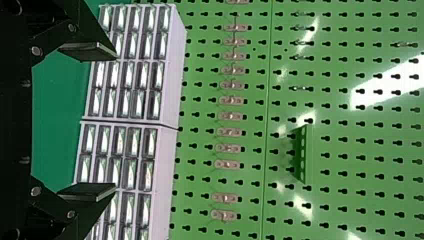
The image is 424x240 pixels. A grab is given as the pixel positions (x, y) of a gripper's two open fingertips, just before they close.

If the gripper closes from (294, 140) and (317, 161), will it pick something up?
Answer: Yes

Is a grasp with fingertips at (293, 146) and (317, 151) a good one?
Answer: Yes

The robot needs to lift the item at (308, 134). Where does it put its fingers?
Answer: [[293, 158], [317, 148]]

